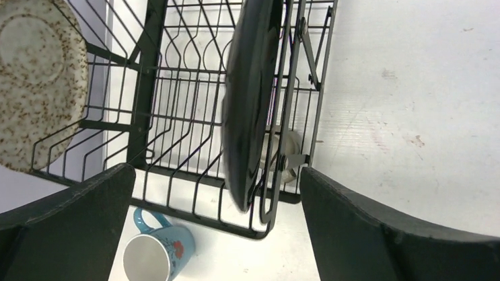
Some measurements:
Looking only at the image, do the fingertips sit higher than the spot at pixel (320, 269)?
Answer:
yep
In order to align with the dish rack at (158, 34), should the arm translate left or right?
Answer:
left
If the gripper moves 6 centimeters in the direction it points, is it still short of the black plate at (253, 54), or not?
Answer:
nope
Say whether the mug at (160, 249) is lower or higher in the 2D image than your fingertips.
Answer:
lower
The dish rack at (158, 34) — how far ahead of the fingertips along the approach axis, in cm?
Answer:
36.9 centimeters
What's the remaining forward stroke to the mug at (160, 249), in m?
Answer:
0.059 meters
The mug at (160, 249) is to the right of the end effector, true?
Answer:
nope
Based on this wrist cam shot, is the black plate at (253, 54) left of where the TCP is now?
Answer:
nope
